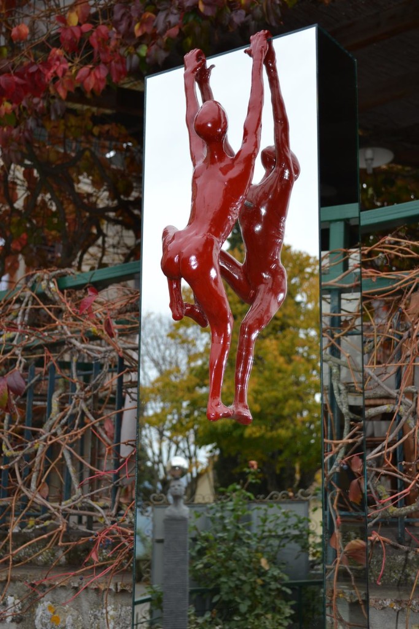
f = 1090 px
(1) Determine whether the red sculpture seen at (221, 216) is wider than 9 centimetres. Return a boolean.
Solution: True
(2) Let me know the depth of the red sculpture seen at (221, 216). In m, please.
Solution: 1.785 metres
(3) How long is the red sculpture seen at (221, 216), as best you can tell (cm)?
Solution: 63.0 centimetres
